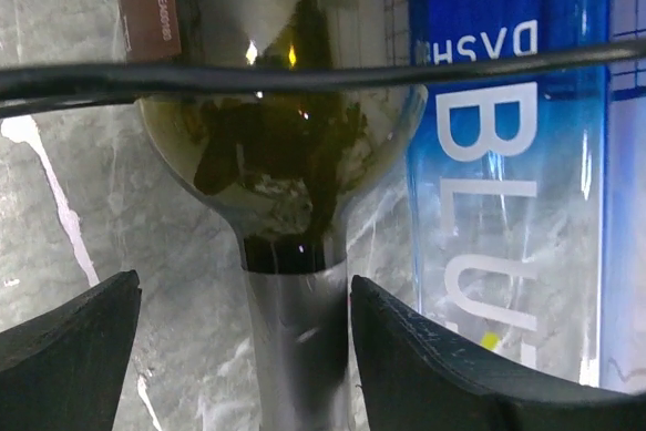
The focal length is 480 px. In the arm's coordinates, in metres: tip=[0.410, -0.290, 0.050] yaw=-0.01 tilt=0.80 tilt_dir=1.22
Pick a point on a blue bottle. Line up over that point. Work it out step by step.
Blue bottle: at (540, 153)
Where the gripper would land: (244, 285)
Error right in the picture ≈ 0.068 m
Error up in the picture ≈ 0.042 m
Picture right, in the arm's axes = (cos(yaw), sin(yaw)) = (cos(-0.01), sin(-0.01)) = (1.000, -0.010)
Picture up, in the arm's axes = (-sin(yaw), cos(yaw)) = (0.010, 1.000)
Move = error right · picture right + error up · picture up = 0.068 · (1.000, -0.010) + 0.042 · (0.010, 1.000) = (0.068, 0.041) m
Target = tip + move = (0.410, -0.290) + (0.068, 0.041) = (0.478, -0.249) m
Length of the move = √(0.068² + 0.041²) = 0.079 m
Lined up before moving (within 0.02 m)? 0.079 ≥ 0.02, so no
